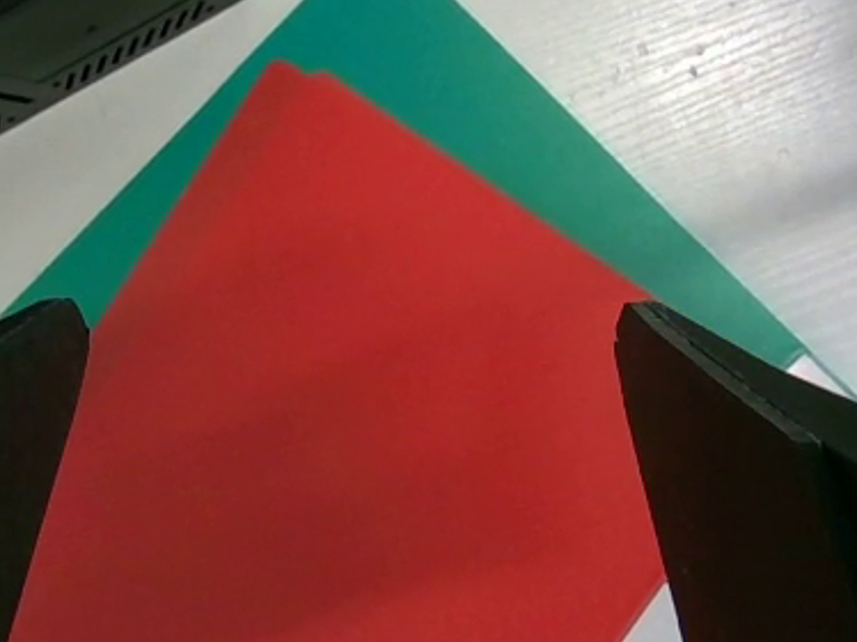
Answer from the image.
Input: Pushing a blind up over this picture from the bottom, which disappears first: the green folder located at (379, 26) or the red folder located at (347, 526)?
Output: the red folder
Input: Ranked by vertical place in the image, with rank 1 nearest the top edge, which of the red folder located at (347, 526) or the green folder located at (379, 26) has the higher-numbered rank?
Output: the red folder
